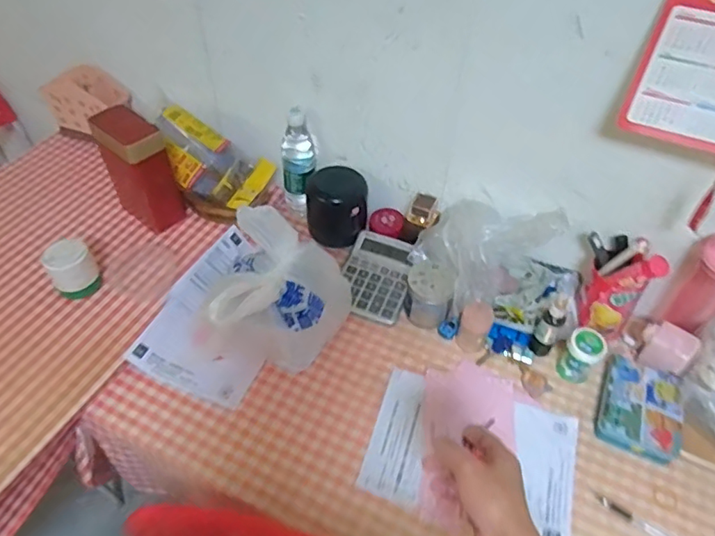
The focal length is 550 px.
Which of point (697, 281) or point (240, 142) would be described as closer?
point (697, 281)

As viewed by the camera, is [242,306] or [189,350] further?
[189,350]

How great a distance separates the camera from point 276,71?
3.332 feet

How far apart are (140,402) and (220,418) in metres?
0.135

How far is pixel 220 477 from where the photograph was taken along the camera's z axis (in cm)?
78.2

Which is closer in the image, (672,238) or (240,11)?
(672,238)

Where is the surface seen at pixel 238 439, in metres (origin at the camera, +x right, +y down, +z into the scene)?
(-0.179, 0.259, 0.821)

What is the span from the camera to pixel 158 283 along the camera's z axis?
0.997 meters

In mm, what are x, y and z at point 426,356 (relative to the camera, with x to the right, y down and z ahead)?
(115, 150, 920)

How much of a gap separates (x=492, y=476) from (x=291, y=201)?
0.791 m

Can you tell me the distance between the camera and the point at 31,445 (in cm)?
78.6

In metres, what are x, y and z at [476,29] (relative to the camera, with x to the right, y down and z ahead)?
(0.183, -0.369, 0.860)

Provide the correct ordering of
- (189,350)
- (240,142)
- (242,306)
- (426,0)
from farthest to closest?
(240,142) → (189,350) → (426,0) → (242,306)

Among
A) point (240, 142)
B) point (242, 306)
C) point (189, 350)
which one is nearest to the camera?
point (242, 306)

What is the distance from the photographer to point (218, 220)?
1.108m

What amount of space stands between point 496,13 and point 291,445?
0.722m

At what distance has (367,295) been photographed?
99.8 cm

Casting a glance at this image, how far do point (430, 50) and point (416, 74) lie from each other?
4.7 cm

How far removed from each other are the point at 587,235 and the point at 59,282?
89.9 centimetres

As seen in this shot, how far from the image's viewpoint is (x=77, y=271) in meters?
0.939

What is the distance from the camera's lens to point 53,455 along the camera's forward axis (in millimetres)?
849

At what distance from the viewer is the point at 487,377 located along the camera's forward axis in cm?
90.2

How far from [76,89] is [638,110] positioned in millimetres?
1132
